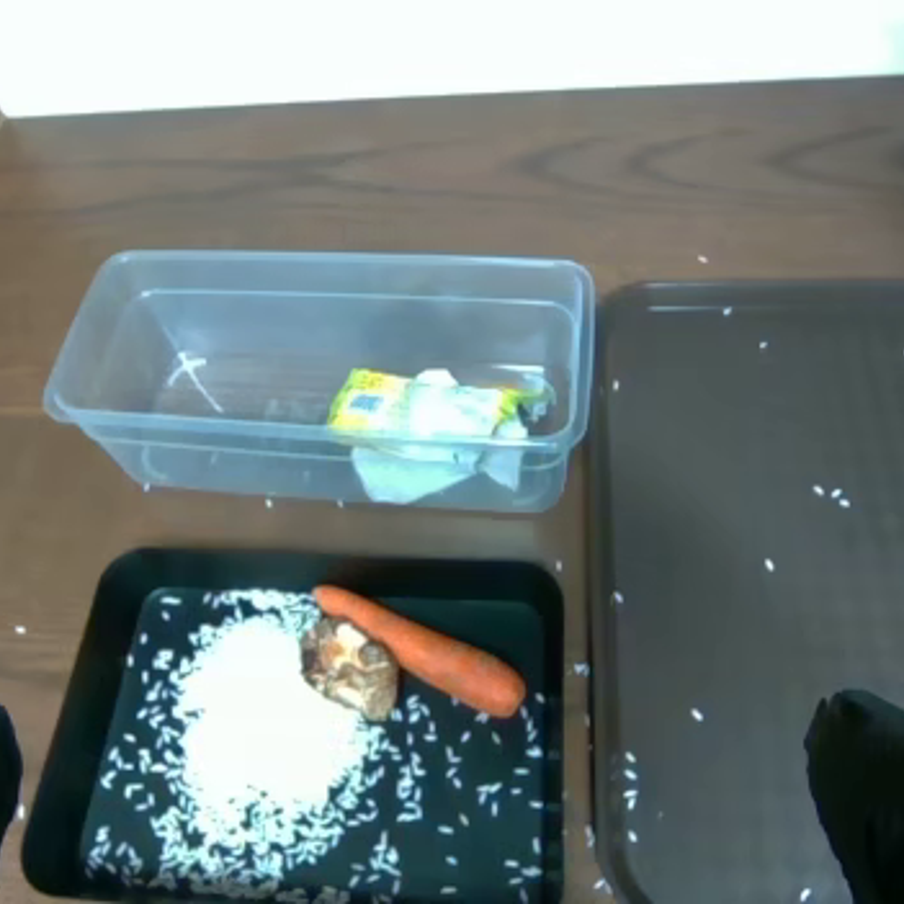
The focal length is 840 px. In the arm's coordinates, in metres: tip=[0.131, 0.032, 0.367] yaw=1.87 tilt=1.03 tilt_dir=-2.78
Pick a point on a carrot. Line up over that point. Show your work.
Carrot: at (436, 658)
Spot straight below the gripper: below the picture
Gap right in the picture ≈ -0.024 m
Gap up in the picture ≈ 0.123 m
Picture right, in the arm's axes = (cos(yaw), sin(yaw)) = (cos(1.87), sin(1.87)) = (-0.295, 0.956)
Picture up, in the arm's axes = (-sin(yaw), cos(yaw)) = (-0.956, -0.295)
Move = gap right × picture right + gap up × picture up = -0.024 × (-0.295, 0.956) + 0.123 × (-0.956, -0.295) = (-0.111, -0.059) m
Goal = tip + move = (0.131, 0.032) + (-0.111, -0.059) = (0.020, -0.027) m
Length of the move = √((-0.111)² + (-0.059)²) = 0.126 m
Already lined up (within 0.02 m)? 0.126 ≥ 0.02, so no
